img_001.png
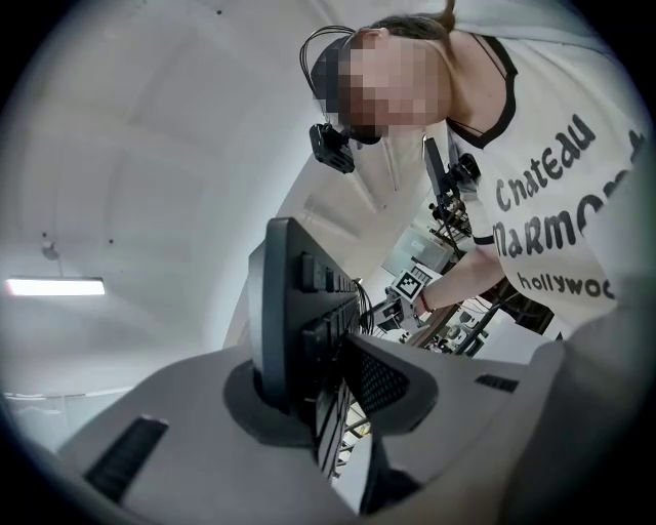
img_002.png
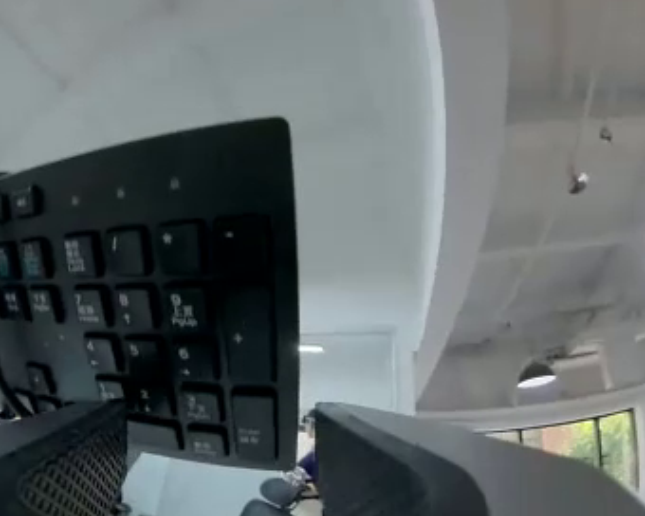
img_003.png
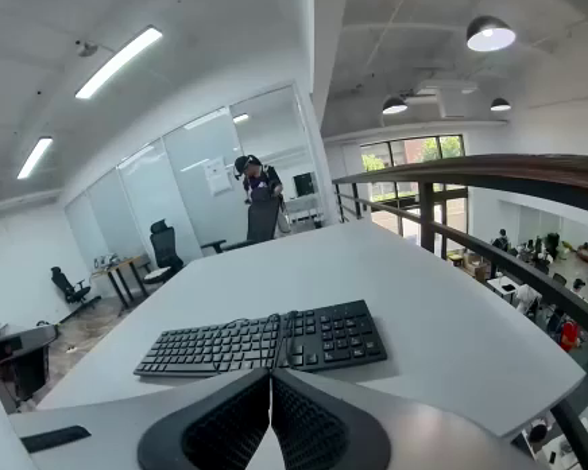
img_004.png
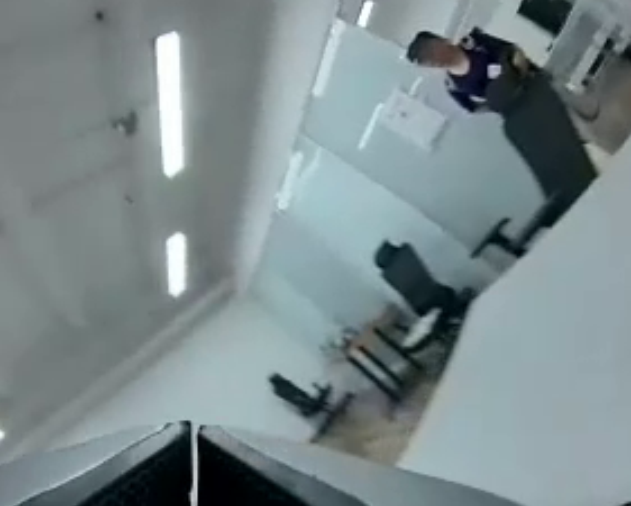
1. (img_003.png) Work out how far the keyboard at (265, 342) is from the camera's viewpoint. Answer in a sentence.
The depth is 12.1 inches.
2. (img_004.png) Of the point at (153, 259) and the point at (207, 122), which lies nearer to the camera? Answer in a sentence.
The nearer one is the point at (207, 122).
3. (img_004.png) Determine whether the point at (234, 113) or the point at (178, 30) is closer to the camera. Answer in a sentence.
The point at (178, 30) is closest.
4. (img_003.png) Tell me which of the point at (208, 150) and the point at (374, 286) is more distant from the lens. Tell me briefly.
The point at (208, 150).
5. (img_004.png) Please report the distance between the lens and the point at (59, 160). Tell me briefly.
Depth: 98.3 inches.
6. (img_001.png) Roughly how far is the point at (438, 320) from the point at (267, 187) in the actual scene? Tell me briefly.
Somewhere around 58.9 inches.
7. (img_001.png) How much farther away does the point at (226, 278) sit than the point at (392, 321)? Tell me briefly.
45.3 inches.
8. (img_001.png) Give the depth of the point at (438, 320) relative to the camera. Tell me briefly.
About 25.7 inches.
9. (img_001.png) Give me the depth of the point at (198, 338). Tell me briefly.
Close to 82.2 inches.
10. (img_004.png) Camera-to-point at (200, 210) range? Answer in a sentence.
Its depth is about 189.2 inches.
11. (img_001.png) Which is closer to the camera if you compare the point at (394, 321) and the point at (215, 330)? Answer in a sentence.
The point at (394, 321) is in front.
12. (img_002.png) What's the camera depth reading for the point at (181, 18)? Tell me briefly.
Somewhere near 67.6 inches.
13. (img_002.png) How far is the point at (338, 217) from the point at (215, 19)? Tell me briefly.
roughly 89.8 inches
